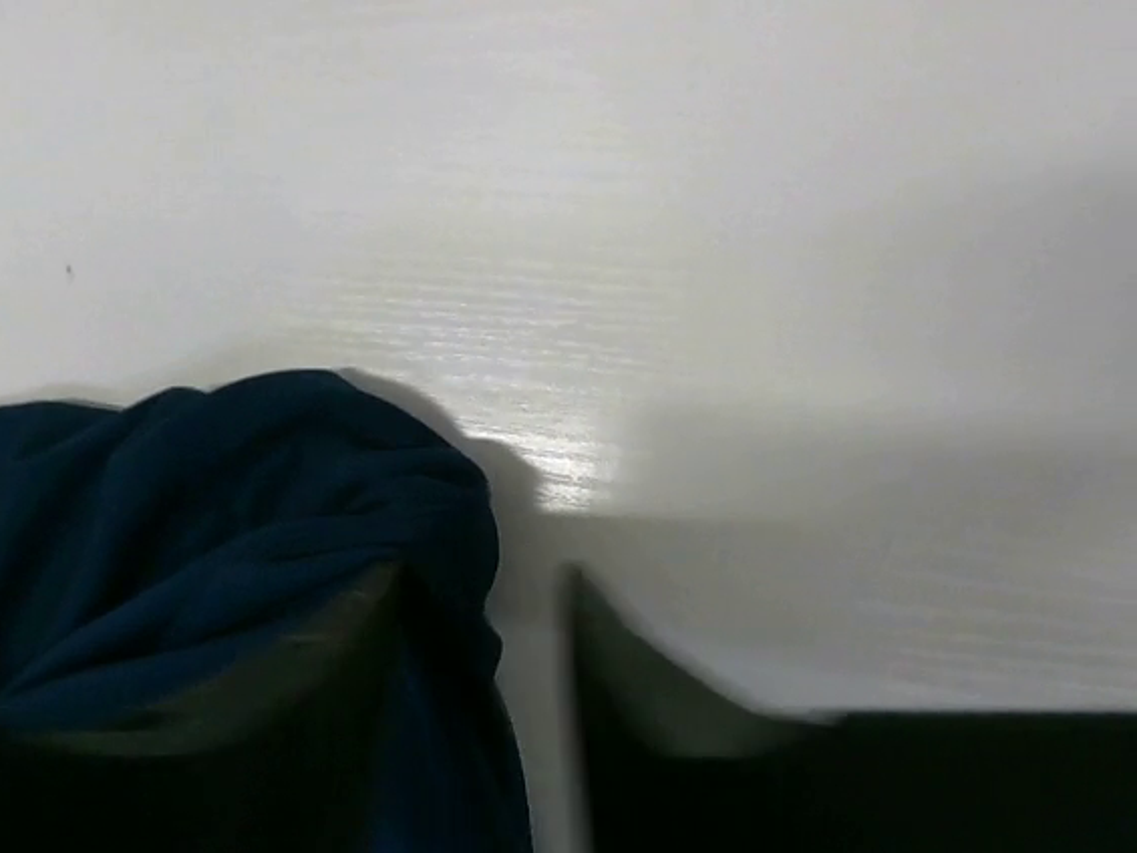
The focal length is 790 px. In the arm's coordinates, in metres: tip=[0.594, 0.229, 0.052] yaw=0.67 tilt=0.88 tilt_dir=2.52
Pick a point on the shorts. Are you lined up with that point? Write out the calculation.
Shorts: at (252, 524)
Spot straight below the gripper: (527, 558)
Offset right in the picture ≈ -0.059 m
Offset up in the picture ≈ 0.007 m
Picture right, in the arm's axes = (cos(yaw), sin(yaw)) = (cos(0.67), sin(0.67)) = (0.784, 0.621)
Picture up, in the arm's axes = (-sin(yaw), cos(yaw)) = (-0.621, 0.784)
Move = offset right * picture right + offset up * picture up = -0.059 * (0.784, 0.621) + 0.007 * (-0.621, 0.784) = (-0.051, -0.031) m
New position = tip + move = (0.594, 0.229) + (-0.051, -0.031) = (0.543, 0.198) m
Distance to move = sqrt((-0.051)^2 + (-0.031)^2) = 0.060 m
Lined up (within 0.02 m)? 0.060 >= 0.02, so no
